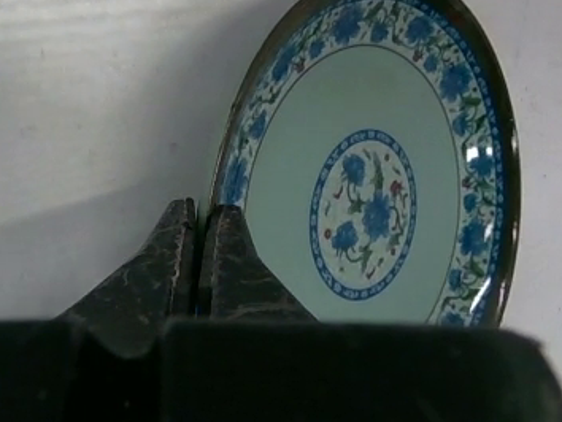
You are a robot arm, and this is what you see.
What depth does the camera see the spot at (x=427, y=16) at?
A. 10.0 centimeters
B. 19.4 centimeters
B

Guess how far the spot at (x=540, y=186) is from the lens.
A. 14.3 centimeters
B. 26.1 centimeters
B

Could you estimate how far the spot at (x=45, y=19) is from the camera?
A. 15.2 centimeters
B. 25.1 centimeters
A

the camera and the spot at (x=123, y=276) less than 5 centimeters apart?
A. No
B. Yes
A

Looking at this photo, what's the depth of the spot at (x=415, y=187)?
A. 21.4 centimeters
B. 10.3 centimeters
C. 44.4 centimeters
A

